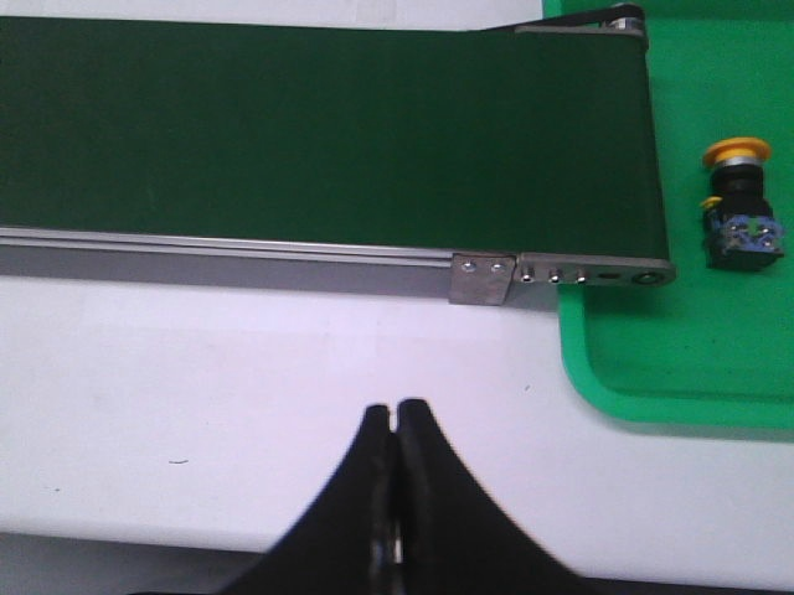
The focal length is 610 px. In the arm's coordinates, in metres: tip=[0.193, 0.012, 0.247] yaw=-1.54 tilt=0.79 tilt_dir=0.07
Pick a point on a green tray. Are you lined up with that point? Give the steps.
Green tray: at (696, 350)
Spot straight below the gripper: (428, 525)
Error right in the image ≈ 0.160 m
Error up in the image ≈ 0.092 m
Image right, in the arm's axes = (cos(yaw), sin(yaw)) = (cos(-1.54), sin(-1.54)) = (0.031, -1.000)
Image up, in the arm's axes = (-sin(yaw), cos(yaw)) = (1.000, 0.031)
Move = error right · image right + error up · image up = 0.160 · (0.031, -1.000) + 0.092 · (1.000, 0.031) = (0.097, -0.157) m
Target = tip + move = (0.193, 0.012) + (0.097, -0.157) = (0.290, -0.145) m
Distance to move = √(0.097² + (-0.157)²) = 0.185 m
Lined up (within 0.02 m)? 0.185 ≥ 0.02, so no
